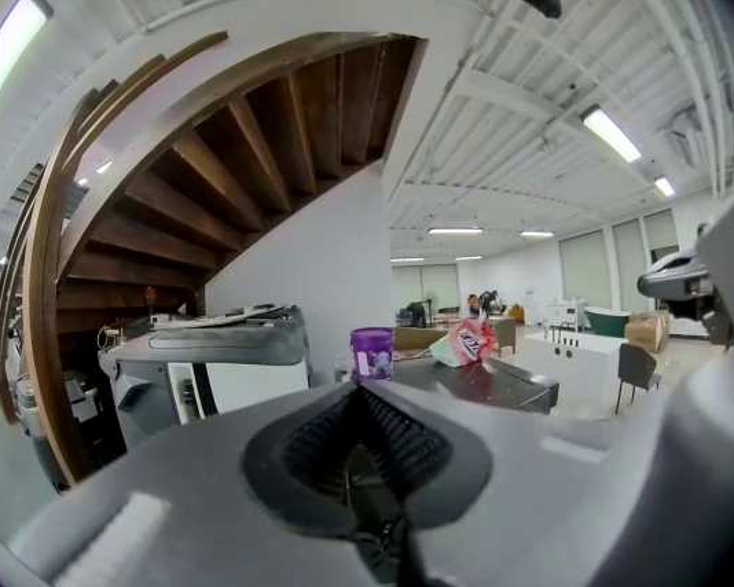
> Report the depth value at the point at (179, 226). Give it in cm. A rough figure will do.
87 cm
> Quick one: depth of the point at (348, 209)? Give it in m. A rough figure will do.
1.79 m
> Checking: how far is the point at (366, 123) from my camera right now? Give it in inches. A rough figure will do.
47 in
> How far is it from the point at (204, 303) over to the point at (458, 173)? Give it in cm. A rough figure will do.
321 cm
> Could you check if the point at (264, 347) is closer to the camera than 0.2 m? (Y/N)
N
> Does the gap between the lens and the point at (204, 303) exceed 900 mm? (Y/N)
Y
